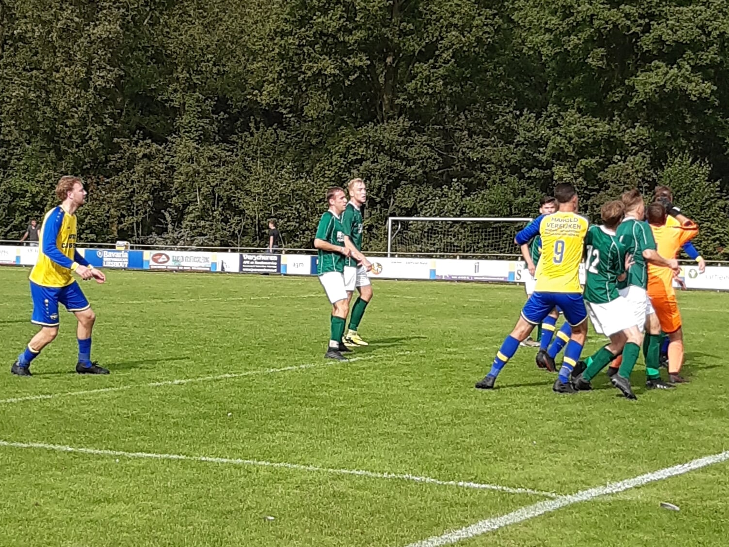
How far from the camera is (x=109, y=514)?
607cm

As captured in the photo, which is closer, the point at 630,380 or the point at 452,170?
the point at 630,380

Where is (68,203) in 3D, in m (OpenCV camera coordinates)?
(-3.00, -0.71, 11.42)

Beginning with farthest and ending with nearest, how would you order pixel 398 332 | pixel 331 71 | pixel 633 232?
pixel 331 71
pixel 398 332
pixel 633 232

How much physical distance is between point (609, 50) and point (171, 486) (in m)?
47.9

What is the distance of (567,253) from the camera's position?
10494 millimetres

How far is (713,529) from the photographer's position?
5934mm

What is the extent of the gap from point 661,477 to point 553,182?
46.1 m

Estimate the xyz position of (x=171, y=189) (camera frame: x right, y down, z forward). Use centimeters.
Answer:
(-963, -421, 5625)

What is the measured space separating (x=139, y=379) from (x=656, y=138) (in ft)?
138

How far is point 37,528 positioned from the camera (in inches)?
228

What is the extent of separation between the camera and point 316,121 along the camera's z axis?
56.4 metres

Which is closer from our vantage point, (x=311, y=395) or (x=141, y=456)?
(x=141, y=456)

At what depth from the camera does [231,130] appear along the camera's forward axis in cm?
6037

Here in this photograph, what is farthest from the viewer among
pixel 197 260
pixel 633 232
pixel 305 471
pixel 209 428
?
pixel 197 260

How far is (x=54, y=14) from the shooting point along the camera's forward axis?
2194 inches

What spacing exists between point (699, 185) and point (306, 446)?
40.9 meters

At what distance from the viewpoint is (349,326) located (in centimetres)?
1577

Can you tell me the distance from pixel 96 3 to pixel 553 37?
22.7m

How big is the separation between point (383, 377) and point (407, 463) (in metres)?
4.55

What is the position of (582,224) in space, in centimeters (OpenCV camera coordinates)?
(202, -45, 1052)

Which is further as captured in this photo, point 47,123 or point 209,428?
point 47,123

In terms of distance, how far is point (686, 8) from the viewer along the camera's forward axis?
1926 inches
